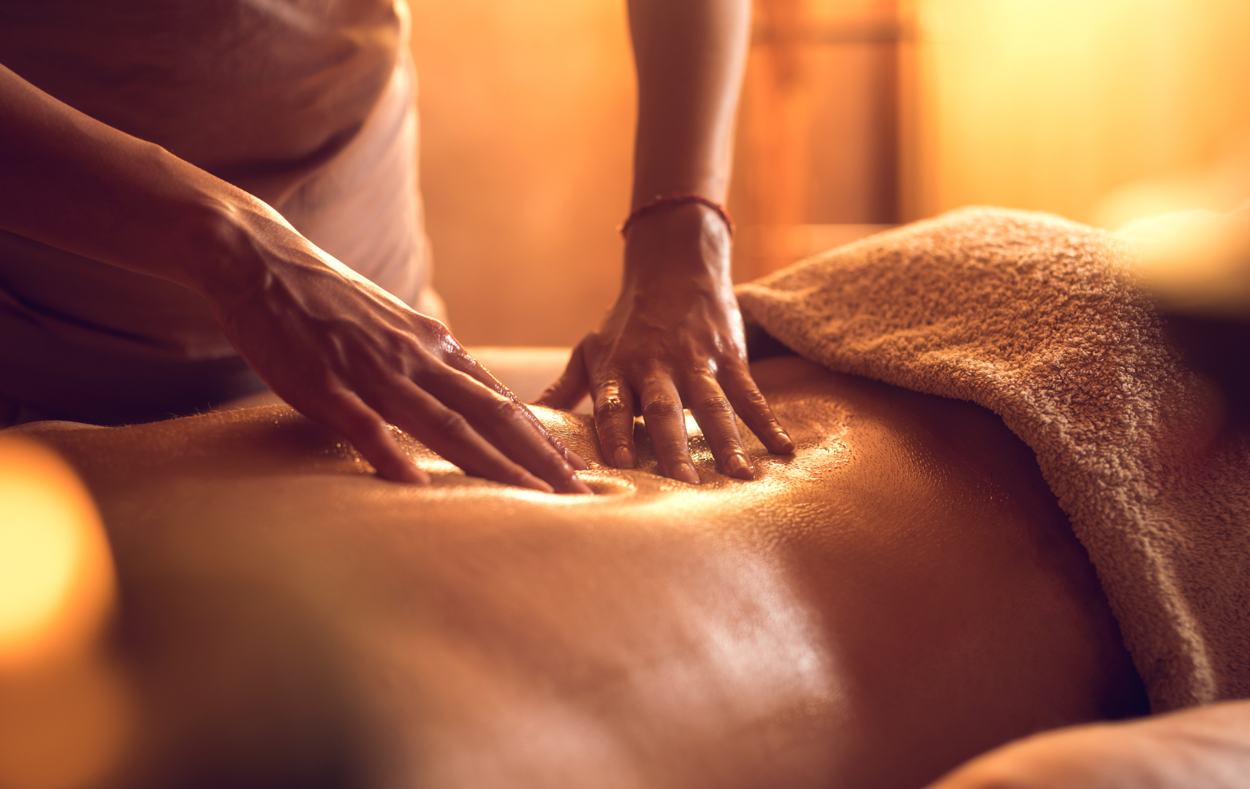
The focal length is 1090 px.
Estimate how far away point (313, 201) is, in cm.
72.7
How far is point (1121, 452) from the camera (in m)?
0.467
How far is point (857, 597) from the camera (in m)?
0.432
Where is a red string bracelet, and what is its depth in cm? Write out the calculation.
Position in the image: (673, 205)
Opposite edges: (629, 212), (724, 206)
Apparent size = √((724 − 629)² + (212 − 206)²) = 95 px
Actual size ≈ 6.0 cm
Distance = focal length × actual size / apparent size = 1090 × 6.0 / 95 = 68.8 cm
